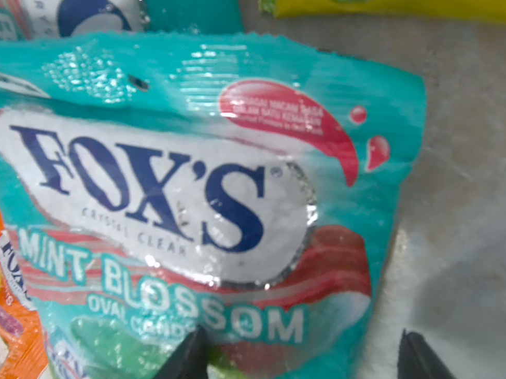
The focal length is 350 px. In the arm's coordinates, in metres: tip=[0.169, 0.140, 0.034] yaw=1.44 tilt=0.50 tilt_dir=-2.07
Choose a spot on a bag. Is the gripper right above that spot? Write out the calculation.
Bag: pixel (200, 167)
Going straight down, the gripper lands at: (299, 352)
Gap right in the picture ≈ -0.016 m
Gap up in the picture ≈ 0.051 m
Picture right, in the arm's axes = (cos(yaw), sin(yaw)) = (cos(1.44), sin(1.44)) = (0.130, 0.991)
Picture up, in the arm's axes = (-sin(yaw), cos(yaw)) = (-0.991, 0.130)
Move = gap right × picture right + gap up × picture up = -0.016 × (0.130, 0.991) + 0.051 × (-0.991, 0.130) = (-0.053, -0.009) m
Target = tip + move = (0.169, 0.140) + (-0.053, -0.009) = (0.116, 0.131) m
Length of the move = √((-0.053)² + (-0.009)²) = 0.054 m
Lined up (within 0.02 m)? 0.054 ≥ 0.02, so no
